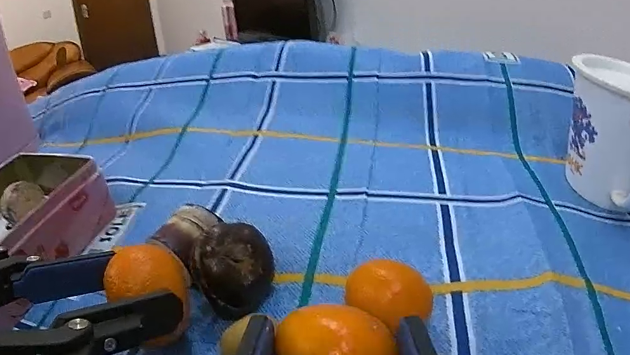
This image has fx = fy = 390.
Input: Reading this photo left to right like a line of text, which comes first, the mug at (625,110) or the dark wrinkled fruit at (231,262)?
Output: The dark wrinkled fruit.
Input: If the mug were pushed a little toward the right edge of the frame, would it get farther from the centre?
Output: Yes.
